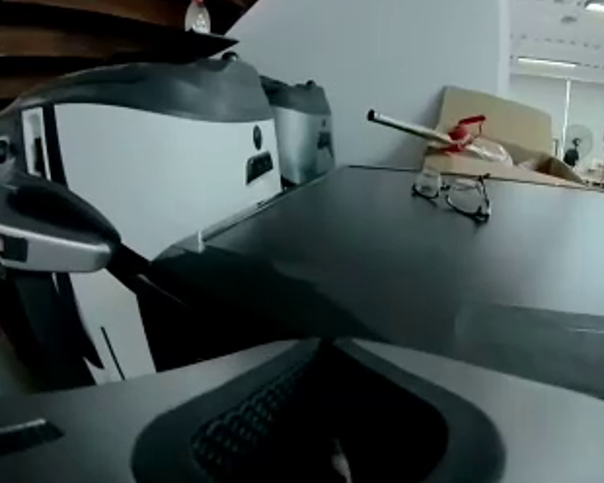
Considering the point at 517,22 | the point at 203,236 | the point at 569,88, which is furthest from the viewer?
the point at 569,88

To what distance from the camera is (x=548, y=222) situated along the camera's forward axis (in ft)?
0.989

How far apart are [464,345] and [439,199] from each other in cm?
29.9

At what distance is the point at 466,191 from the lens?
42.3 cm

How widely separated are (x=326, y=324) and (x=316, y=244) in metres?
0.115

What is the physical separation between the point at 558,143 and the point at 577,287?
6.974m

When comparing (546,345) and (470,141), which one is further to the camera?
(470,141)

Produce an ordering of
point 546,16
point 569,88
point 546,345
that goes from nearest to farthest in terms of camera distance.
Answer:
point 546,345, point 546,16, point 569,88

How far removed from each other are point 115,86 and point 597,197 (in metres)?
0.873

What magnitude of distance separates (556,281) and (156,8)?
1.697m

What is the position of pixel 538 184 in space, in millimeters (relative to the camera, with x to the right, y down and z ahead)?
(482, -103, 481)

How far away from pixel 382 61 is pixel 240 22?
33.93 inches

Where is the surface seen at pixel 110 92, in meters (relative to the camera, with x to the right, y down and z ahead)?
(-0.316, -0.228, 0.391)

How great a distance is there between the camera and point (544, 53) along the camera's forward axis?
3.316 m

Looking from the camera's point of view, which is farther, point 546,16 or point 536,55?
point 536,55

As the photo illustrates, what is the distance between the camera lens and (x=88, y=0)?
79.7 centimetres

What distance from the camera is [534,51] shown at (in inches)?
132.40

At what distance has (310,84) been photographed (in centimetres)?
109.8

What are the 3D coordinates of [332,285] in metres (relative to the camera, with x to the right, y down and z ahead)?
(0.022, 0.033, 0.217)

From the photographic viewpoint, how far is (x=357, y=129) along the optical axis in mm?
1469

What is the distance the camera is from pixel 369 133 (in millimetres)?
1457

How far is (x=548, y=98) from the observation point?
4.243 metres

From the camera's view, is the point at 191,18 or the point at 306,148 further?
the point at 306,148
